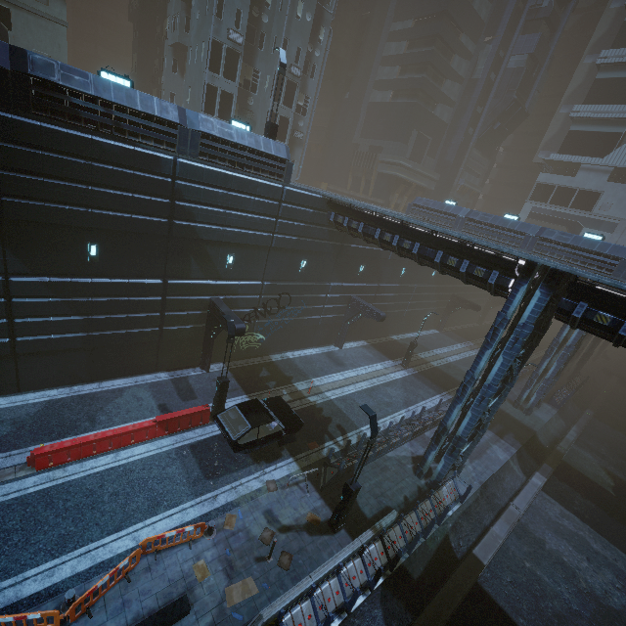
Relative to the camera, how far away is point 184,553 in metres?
10.8

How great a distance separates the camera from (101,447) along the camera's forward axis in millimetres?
13125

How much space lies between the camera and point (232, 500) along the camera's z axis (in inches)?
507

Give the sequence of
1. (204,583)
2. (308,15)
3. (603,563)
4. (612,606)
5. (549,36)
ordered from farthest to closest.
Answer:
(549,36)
(308,15)
(603,563)
(612,606)
(204,583)

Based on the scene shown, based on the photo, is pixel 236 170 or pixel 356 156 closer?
pixel 236 170

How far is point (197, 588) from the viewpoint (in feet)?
32.8

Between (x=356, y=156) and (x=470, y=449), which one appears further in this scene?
(x=356, y=156)

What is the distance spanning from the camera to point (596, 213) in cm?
4041

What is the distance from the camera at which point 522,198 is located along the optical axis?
58844mm

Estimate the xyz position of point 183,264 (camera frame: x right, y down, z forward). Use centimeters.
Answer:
(-697, -261, 1684)

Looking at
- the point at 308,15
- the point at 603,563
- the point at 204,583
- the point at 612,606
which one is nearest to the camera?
the point at 204,583

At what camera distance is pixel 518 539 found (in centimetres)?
1605

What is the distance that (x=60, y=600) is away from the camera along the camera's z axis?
894 cm

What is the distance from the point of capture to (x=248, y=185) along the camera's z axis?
16.8 m

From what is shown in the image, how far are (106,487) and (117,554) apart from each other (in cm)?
265

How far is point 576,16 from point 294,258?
70.9 metres

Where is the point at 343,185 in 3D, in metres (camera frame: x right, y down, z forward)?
(5.05, -20.93, 51.31)

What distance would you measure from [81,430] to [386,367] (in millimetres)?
21224

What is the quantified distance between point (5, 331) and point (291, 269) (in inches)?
580

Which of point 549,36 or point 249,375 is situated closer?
point 249,375

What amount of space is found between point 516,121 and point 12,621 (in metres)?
64.6

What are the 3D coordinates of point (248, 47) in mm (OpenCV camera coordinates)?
(-5603, -23226, 27375)

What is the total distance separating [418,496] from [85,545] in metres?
13.8
